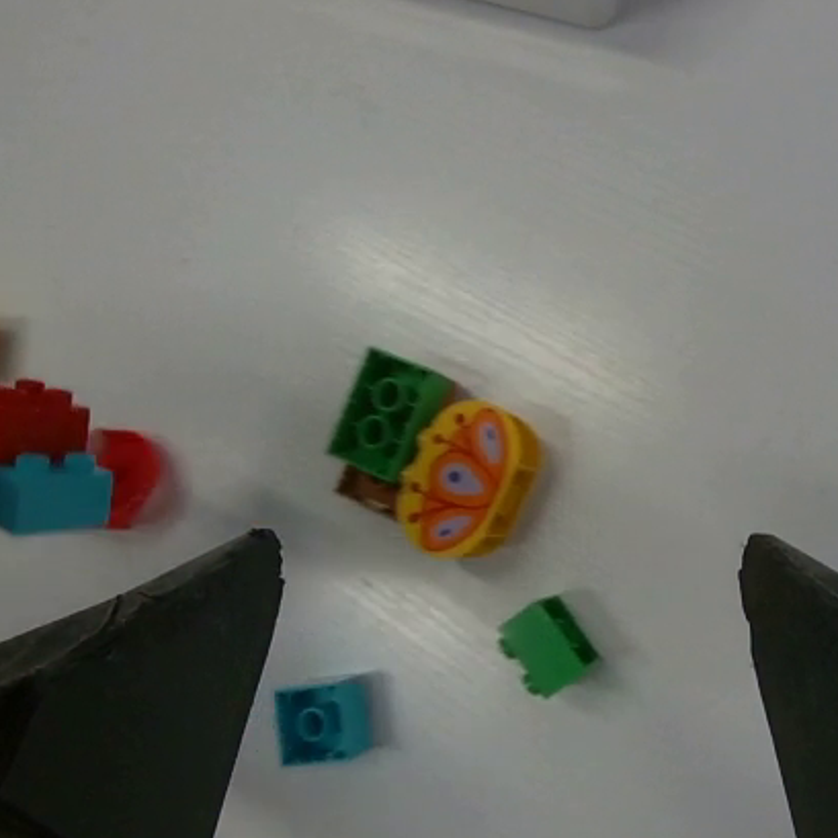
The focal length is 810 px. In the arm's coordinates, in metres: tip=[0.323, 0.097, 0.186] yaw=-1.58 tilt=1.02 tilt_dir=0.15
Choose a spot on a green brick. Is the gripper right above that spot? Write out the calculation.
Green brick: pixel (388, 406)
Where the gripper would land: (645, 552)
Gap right in the image ≈ -0.100 m
Gap up in the image ≈ 0.059 m
Image right, in the arm's axes = (cos(yaw), sin(yaw)) = (cos(-1.58), sin(-1.58)) = (-0.009, -1.000)
Image up, in the arm's axes = (-sin(yaw), cos(yaw)) = (1.000, -0.009)
Move = gap right × image right + gap up × image up = -0.100 × (-0.009, -1.000) + 0.059 × (1.000, -0.009) = (0.060, 0.099) m
New position = tip + move = (0.323, 0.097) + (0.060, 0.099) = (0.383, 0.196) m
Distance to move = √(0.060² + 0.099²) = 0.116 m
Lined up (within 0.02 m)? 0.116 ≥ 0.02, so no
